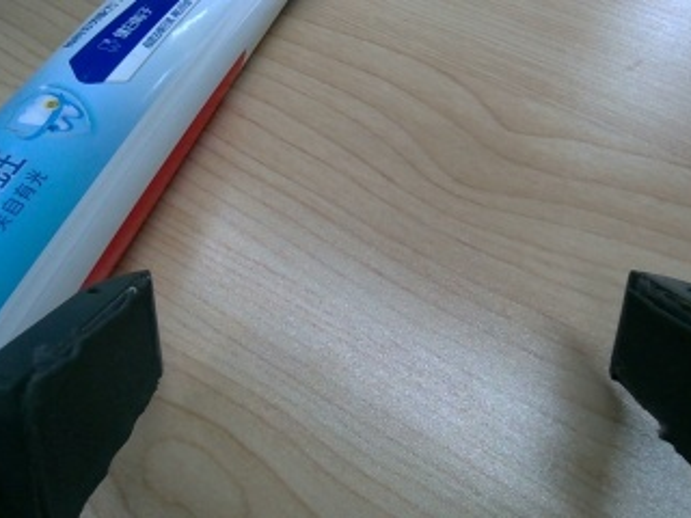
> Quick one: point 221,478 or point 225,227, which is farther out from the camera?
point 225,227
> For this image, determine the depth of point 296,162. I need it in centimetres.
about 13.4 centimetres
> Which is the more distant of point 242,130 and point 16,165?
point 242,130
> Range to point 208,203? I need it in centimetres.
about 12.9 centimetres
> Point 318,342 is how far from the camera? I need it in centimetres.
about 10.9 centimetres
